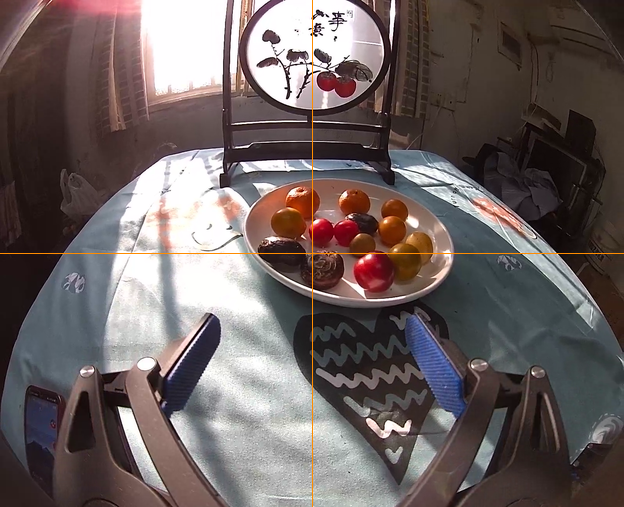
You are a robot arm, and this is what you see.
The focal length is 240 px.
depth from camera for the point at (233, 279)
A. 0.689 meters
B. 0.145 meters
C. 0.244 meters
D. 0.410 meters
C.
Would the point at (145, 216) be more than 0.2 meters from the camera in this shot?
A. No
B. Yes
B.
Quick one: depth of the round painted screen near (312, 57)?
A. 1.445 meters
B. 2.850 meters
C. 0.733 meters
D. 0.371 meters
D.
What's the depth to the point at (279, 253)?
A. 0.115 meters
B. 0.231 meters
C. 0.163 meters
B.
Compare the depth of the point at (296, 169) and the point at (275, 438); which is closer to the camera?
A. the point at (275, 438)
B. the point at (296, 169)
A.
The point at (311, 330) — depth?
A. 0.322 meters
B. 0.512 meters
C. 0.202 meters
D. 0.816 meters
C.
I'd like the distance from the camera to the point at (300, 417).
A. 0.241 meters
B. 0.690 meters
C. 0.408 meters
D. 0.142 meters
D.
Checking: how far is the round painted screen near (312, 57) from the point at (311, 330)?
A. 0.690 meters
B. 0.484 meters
B.
